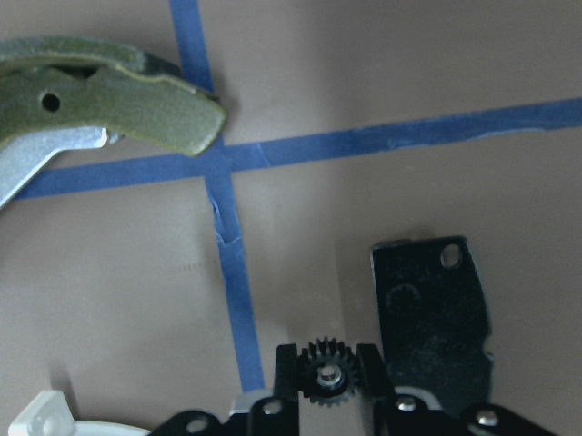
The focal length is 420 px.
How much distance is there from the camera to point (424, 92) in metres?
0.155

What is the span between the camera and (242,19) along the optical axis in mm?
152

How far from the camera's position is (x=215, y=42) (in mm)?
153

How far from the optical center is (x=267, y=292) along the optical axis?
174 millimetres

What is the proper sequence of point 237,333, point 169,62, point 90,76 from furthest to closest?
point 237,333 → point 169,62 → point 90,76

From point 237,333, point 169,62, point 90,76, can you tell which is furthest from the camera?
point 237,333

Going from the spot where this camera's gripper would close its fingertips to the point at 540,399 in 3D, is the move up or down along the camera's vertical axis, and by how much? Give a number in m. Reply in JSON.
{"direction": "down", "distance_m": 0.020}

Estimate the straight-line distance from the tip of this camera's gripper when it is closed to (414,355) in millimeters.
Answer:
35

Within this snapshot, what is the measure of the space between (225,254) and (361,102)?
80 millimetres

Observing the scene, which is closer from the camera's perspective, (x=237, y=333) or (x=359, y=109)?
(x=359, y=109)

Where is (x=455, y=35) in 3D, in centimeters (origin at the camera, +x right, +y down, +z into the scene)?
(5.7, -6.5, 15.0)

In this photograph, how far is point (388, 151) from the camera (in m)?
0.160

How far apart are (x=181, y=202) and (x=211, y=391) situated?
86 millimetres

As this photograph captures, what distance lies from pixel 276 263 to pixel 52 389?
0.116 metres

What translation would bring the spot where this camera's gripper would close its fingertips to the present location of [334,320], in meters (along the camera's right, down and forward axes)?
(0.005, -0.015, 0.016)

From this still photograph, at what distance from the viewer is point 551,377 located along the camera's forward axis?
0.586 feet

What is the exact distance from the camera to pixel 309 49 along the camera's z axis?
0.502ft

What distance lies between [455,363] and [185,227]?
0.120 meters

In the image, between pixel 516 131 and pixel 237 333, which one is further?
pixel 237 333

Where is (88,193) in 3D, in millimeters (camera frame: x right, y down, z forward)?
(-82, -9, 167)

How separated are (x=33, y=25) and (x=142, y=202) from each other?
2.95 inches

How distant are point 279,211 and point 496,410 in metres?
0.098

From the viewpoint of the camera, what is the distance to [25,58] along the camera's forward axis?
5.03 inches

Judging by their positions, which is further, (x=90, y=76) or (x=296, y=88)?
(x=296, y=88)

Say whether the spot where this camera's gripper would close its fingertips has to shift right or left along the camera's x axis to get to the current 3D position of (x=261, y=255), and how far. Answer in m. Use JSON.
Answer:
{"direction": "left", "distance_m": 0.025}

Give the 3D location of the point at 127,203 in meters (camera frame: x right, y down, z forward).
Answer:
(-0.067, -0.005, 0.168)

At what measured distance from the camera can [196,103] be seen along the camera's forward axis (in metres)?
0.140
